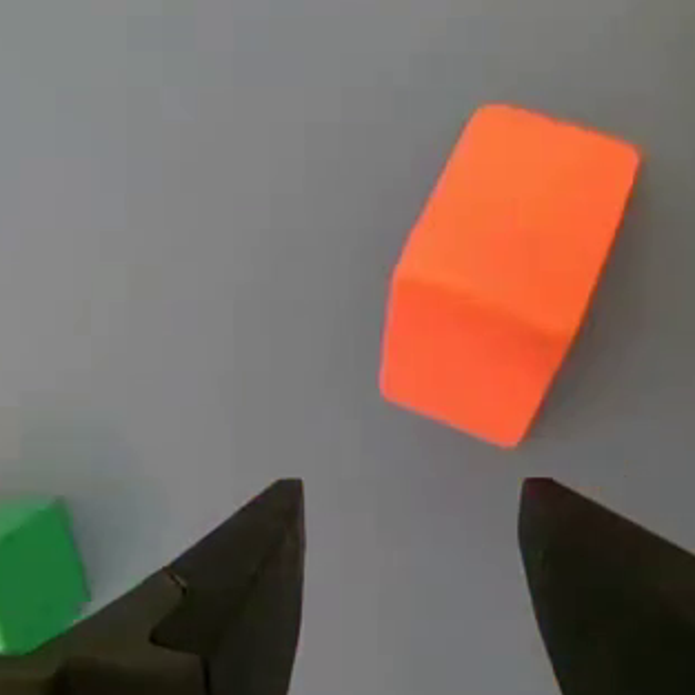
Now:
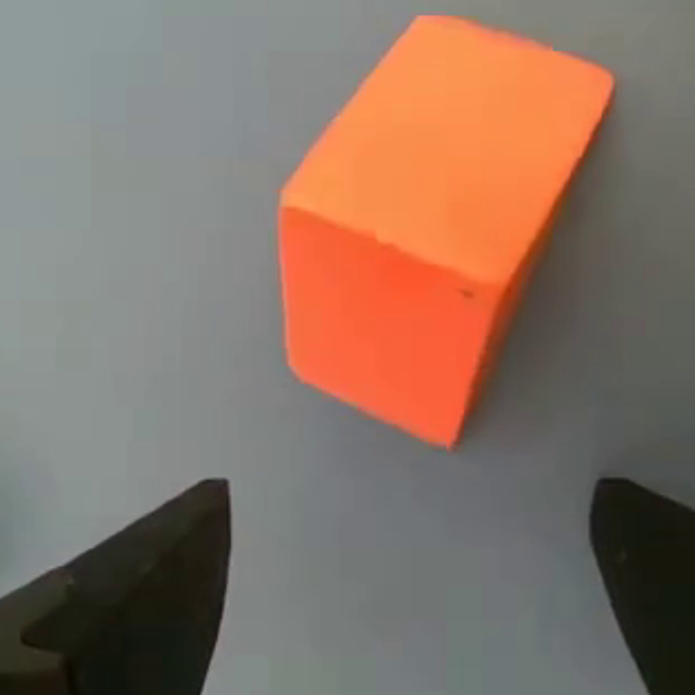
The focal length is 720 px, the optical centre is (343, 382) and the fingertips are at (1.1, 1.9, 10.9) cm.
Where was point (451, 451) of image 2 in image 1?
[511, 453]
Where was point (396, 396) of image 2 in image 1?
[473, 413]
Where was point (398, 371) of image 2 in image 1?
[478, 395]
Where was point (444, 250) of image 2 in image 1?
[519, 306]
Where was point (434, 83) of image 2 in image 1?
[502, 167]
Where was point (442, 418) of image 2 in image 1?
[510, 430]
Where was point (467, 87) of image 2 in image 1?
[528, 171]
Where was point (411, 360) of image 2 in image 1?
[491, 387]
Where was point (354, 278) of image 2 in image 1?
[448, 329]
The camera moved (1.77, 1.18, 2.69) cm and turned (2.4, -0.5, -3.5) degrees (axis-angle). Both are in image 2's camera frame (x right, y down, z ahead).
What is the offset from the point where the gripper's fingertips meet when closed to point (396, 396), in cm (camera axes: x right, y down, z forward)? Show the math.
In image 1: (473, 413)
Lens distortion: small
Without the rotation = (473, 413) rotated by (-2.4, 0.5, 3.5) degrees = (477, 451)
Parallax in x = 477 - 396 = 81 px
Pixels from centre = 477 - 343 = 134 px
Depth = (focal length * move right - pixels from centre * move ahead) / parallax = (720 * 1.77 - 134 * 2.69) / 81 = (1274.4 - 360.46) / 81 = 913.94 / 81 = 11.3 cm
Right of the camera = (x - centre x) * depth / focal length = (396 - 343) * 11.3 / 720 = 0.8 cm
Down from the camera = (y - centre y) * depth / focal length = (396 - 382) * 11.3 / 720 = 0.2 cm
From the fingertips = (right, down, depth) - fingertips = (0.8, 0.2, 11.3) - (1.1, 1.9, 10.9) = (-0.3, -1.7, 0.4) cm
Between the fingers? maybe
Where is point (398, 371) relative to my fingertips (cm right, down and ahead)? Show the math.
In image 1: (478, 395)
Lens distortion: small
Without the rotation = (478, 395) rotated by (-2.4, 0.5, 3.5) degrees = (483, 434)
Parallax in x = 483 - 398 = 85 px
Pixels from centre = 483 - 343 = 140 px
Depth = (focal length * move right - pixels from centre * move ahead) / parallax = (720 * 1.77 - 140 * 2.69) / 85 = (1274.4 - 376.6) / 85 = 897.8 / 85 = 10.6 cm
Right of the camera = (x - centre x) * depth / focal length = (398 - 343) * 10.6 / 720 = 0.8 cm
Down from the camera = (y - centre y) * depth / focal length = (371 - 382) * 10.6 / 720 = -0.2 cm
From the fingertips = (right, down, depth) - fingertips = (0.8, -0.2, 10.6) - (1.1, 1.9, 10.9) = (-0.3, -2.1, -0.3) cm
Between the fingers? no
